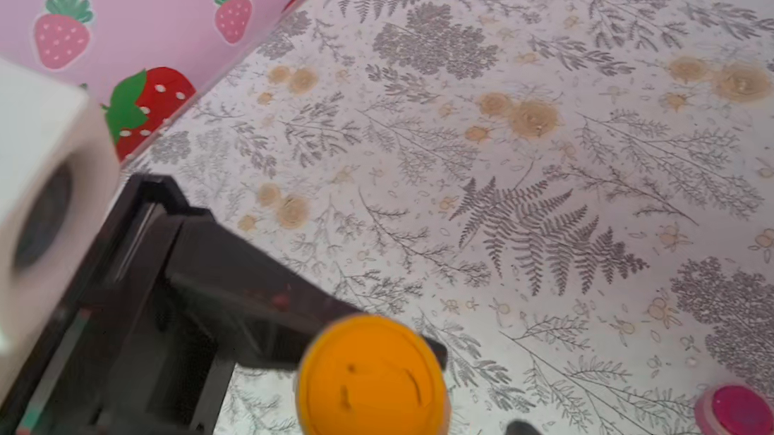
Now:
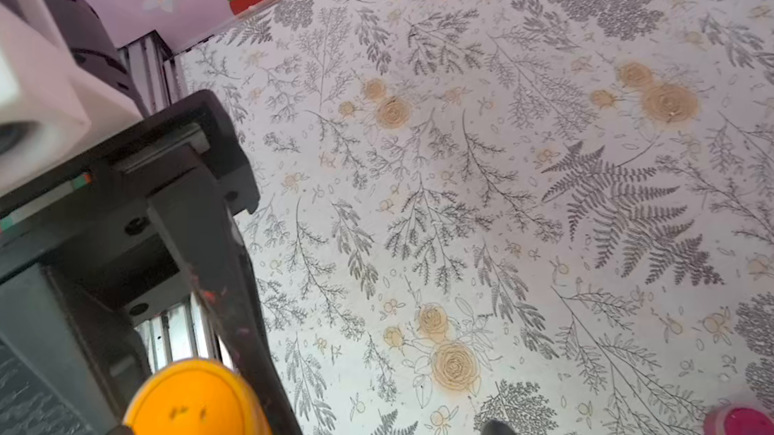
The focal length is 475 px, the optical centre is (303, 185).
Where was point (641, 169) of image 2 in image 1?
[534, 185]
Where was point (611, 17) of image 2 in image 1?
[457, 62]
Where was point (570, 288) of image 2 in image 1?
[518, 326]
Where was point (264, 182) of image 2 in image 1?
hidden
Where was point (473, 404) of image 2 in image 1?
out of view
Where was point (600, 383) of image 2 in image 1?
[585, 418]
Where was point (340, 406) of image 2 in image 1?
out of view
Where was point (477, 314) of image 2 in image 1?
hidden
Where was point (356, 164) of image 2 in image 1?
hidden
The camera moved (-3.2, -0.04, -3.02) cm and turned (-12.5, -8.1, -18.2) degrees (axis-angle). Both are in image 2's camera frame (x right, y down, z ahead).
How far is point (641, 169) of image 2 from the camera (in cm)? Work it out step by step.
Match in image 1: (534, 185)
Lens distortion: small
Without the rotation = (534, 185) rotated by (12.5, 8.1, 18.2) degrees = (629, 168)
Parallax in x = 629 - 641 = -12 px
Pixels from centre = 629 - 303 = 326 px
Depth = (focal length · move right - pixels from centre · move ahead) / parallax = (475 · (-3.2) - 326 · (-3.02)) / (-12) = (-1520 - (-984.52)) / (-12) = -535.48 / (-12) = 44.6 cm
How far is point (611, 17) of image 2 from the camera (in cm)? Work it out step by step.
Match in image 1: (457, 62)
Lens distortion: small, but non-square pixels can throw off triangulation
Estimated depth ≈ 51.1 cm
